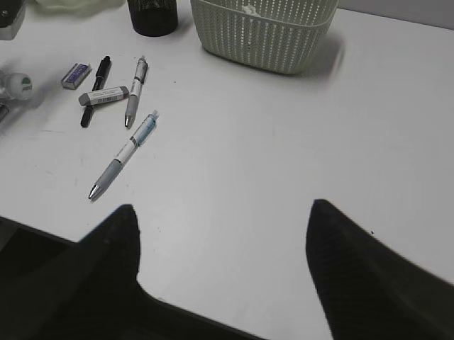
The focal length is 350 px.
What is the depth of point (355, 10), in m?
0.635
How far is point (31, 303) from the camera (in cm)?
6.6
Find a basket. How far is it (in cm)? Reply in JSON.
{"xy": [262, 28], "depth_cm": 46.2}
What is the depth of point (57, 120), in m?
0.450
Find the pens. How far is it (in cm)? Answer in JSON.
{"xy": [122, 157], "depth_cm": 41.1}
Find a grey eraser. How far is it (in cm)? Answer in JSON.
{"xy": [103, 95], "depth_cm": 45.9}
